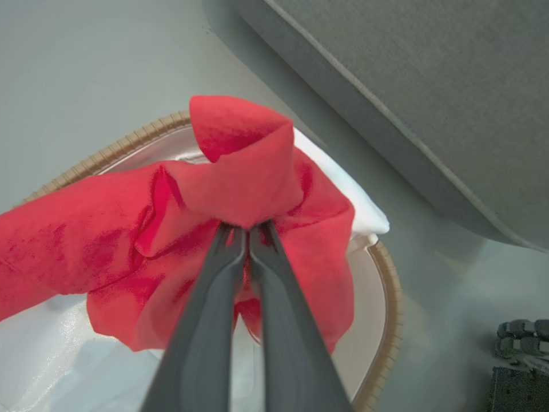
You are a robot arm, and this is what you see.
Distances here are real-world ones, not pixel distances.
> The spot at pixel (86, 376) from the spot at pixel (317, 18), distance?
406 millimeters
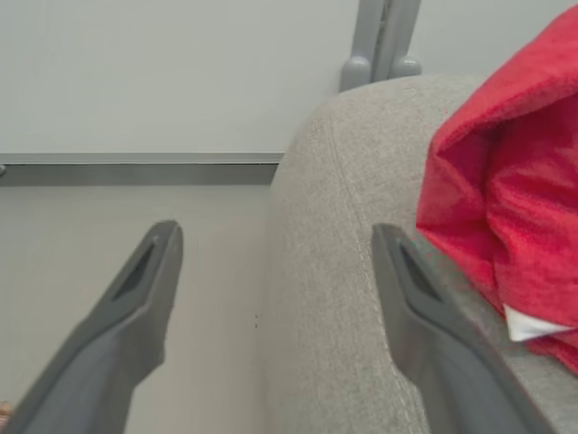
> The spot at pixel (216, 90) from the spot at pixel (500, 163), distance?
550 millimeters
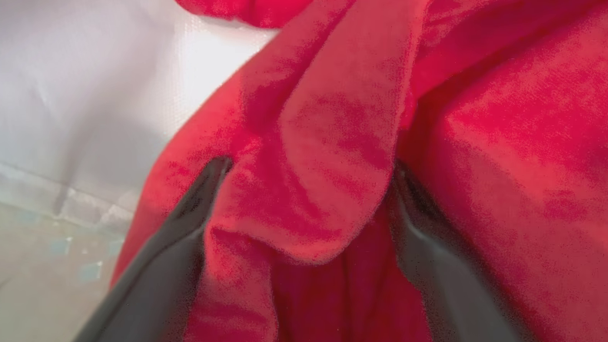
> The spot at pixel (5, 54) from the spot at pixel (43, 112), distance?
22 millimeters
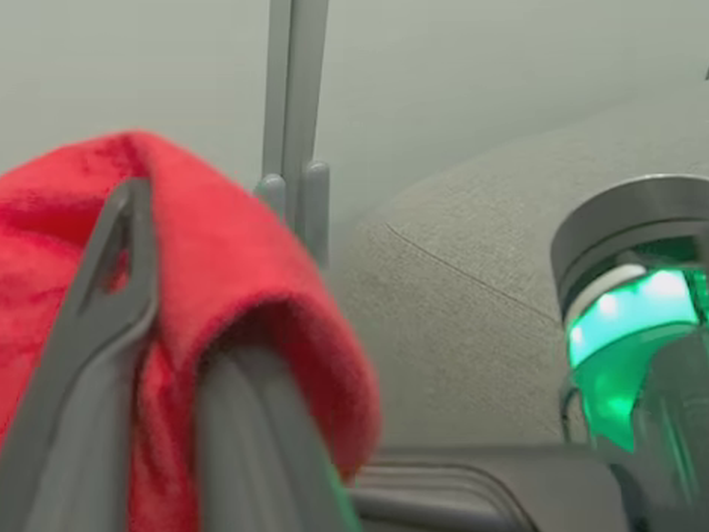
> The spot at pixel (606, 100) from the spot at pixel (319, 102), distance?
579 millimeters
